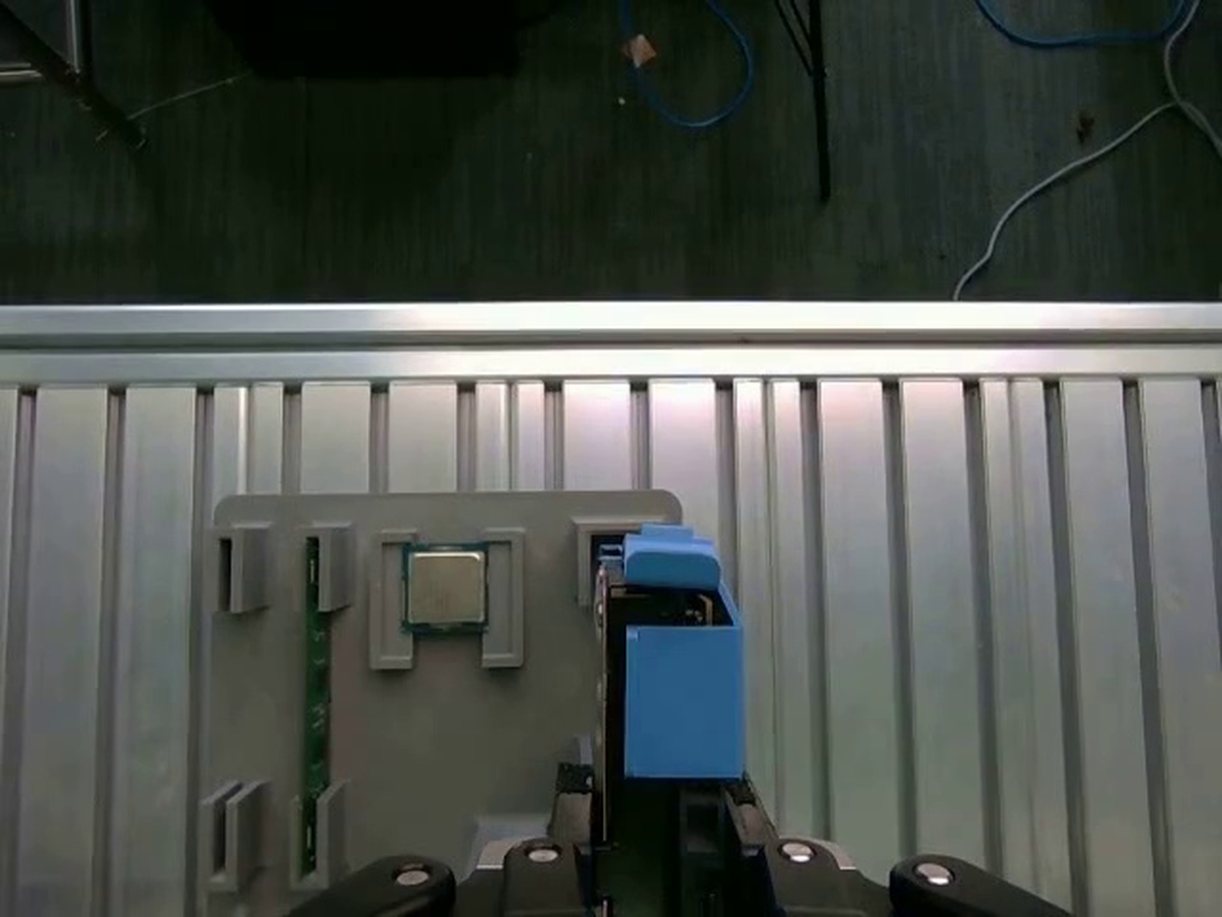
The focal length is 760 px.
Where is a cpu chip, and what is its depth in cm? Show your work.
Pixel: (445, 587)
Edges: (407, 589), (485, 589)
Size in the image = 485 - 407 = 78 px
True size ≈ 3.3 cm
Depth = focal length · true size / size in the image = 760 · 3.3 / 78 = 32.2 cm
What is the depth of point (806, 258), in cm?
121.1
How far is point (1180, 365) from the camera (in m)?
0.362
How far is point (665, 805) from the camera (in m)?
0.129
